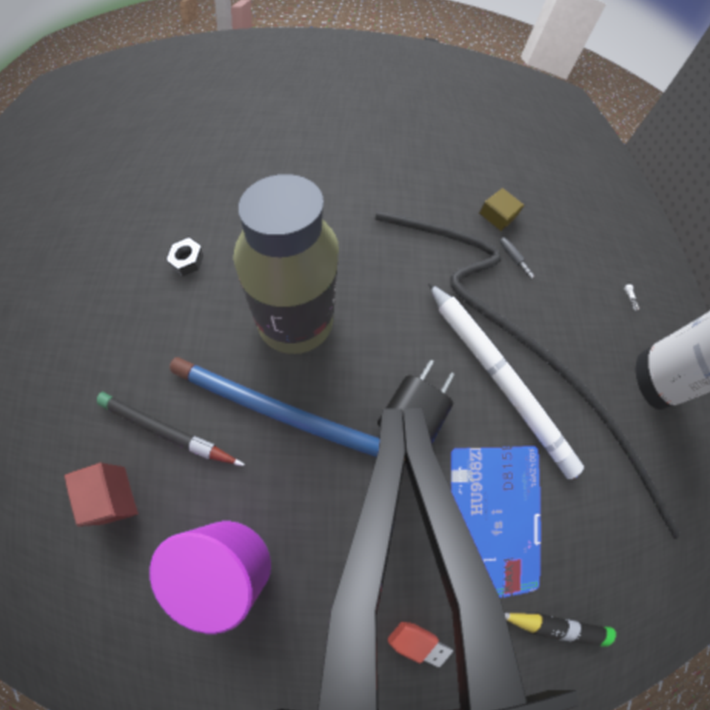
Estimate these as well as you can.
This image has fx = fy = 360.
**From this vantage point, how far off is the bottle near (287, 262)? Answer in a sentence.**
The camera is 12.4 cm from the bottle near (287, 262).

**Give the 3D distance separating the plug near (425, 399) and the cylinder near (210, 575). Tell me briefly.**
roughly 12.0 cm

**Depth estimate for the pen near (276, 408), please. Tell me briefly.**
Estimated at 17.2 cm.

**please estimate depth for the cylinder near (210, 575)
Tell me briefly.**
10.5 cm or so.

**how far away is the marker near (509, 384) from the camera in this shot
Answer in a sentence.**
It's about 18.5 cm away.

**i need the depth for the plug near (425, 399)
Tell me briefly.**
Approximately 16.5 cm.

